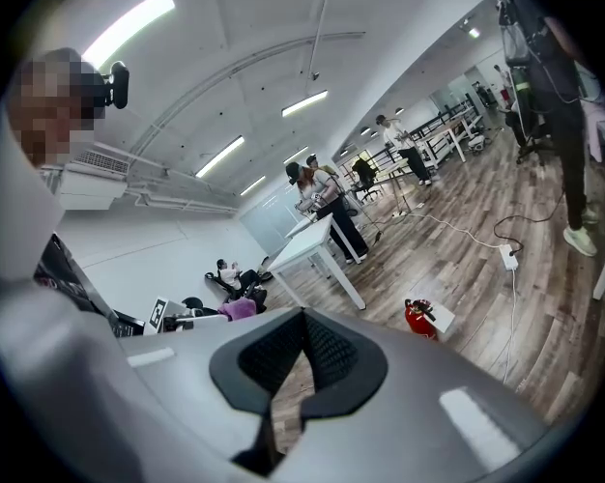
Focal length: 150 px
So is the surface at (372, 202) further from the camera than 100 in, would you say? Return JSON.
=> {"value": true}
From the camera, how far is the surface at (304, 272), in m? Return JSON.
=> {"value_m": 2.752}
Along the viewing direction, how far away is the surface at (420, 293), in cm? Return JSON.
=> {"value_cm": 90.3}
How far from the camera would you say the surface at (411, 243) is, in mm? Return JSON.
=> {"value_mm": 1411}
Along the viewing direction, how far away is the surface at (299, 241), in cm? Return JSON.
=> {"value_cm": 144.3}
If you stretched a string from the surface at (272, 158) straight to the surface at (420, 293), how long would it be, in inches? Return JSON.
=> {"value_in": 244.4}
